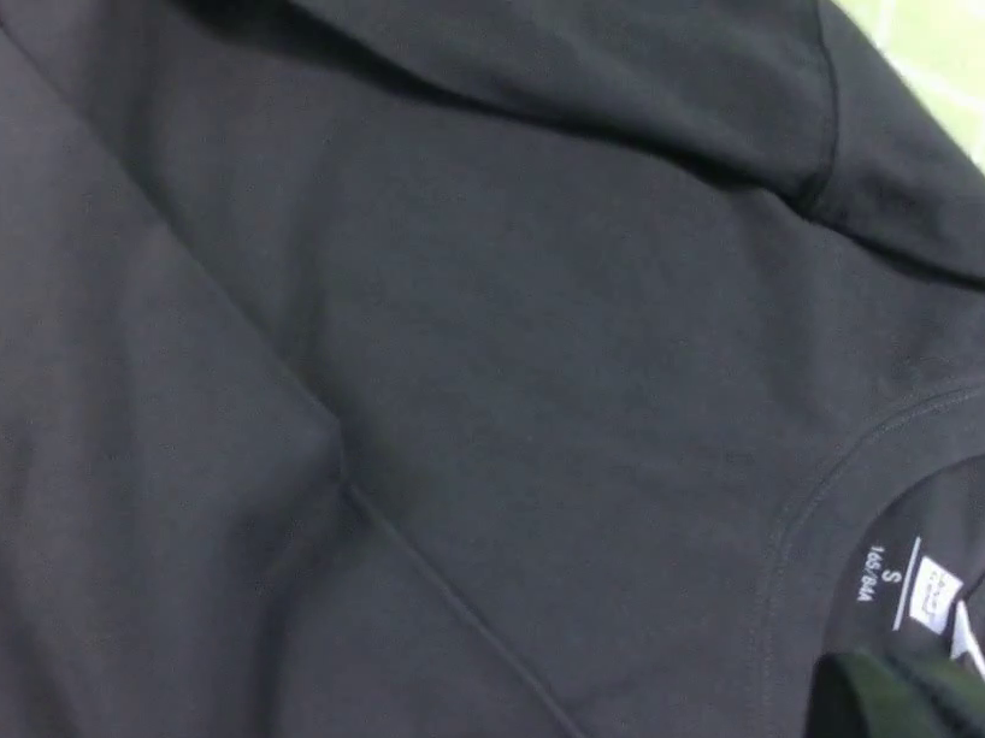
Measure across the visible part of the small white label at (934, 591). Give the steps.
Real size: about 2.0 cm
Edges: (922, 624), (943, 568)
Size in pixels = sqrt((943 - 922)^2 + (624 - 568)^2) = 60 px
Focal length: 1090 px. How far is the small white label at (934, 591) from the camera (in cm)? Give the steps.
Distance = focal length * real size / size in pixels = 1090 * 2.0 / 60 = 36.3 cm
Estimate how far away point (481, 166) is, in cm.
33.2
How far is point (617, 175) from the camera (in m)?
0.346
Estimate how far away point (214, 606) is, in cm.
28.1
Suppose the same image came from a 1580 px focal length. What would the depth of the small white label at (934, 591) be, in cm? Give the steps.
Distance = focal length * real size / size in pixels = 1580 * 2.0 / 60 = 52.7 cm
